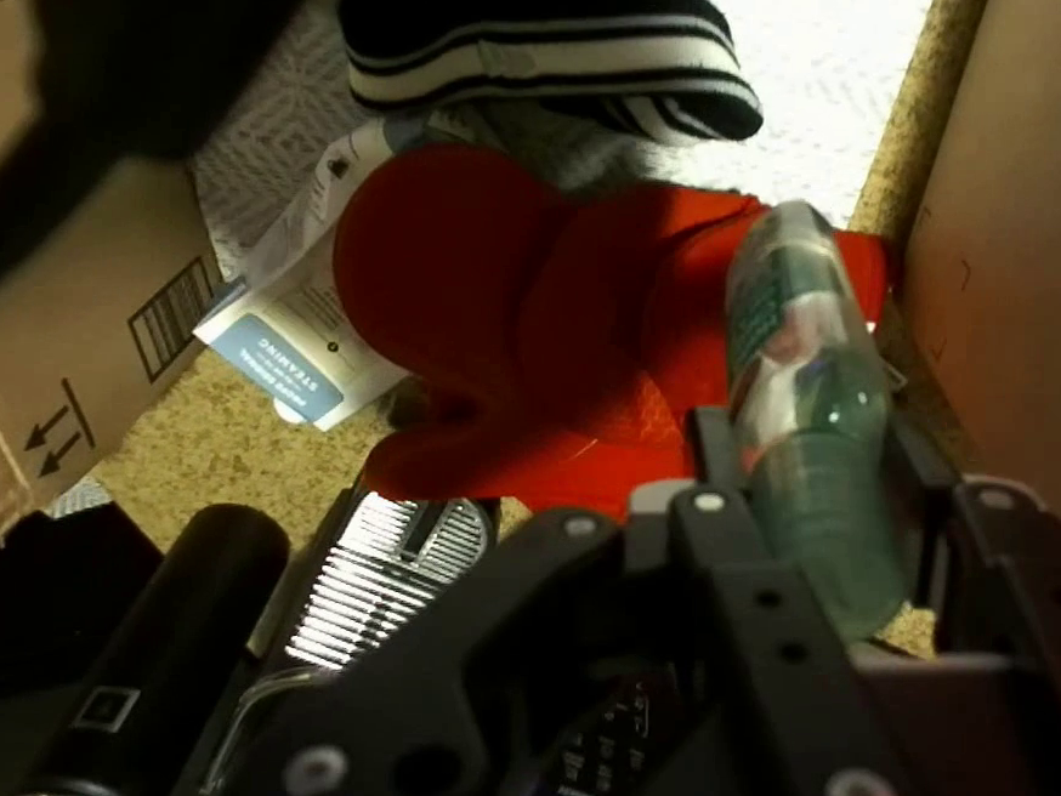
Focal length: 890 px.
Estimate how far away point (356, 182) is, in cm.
45.2
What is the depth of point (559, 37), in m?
0.409
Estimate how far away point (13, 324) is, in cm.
37.1
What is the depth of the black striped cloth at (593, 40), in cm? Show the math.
True size ≈ 17.8 cm
Opposite edges: (344, 40), (732, 40)
Size in pixels = 732 - 344 = 388 px
Distance = focal length * true size / size in pixels = 890 * 17.8 / 388 = 40.8 cm
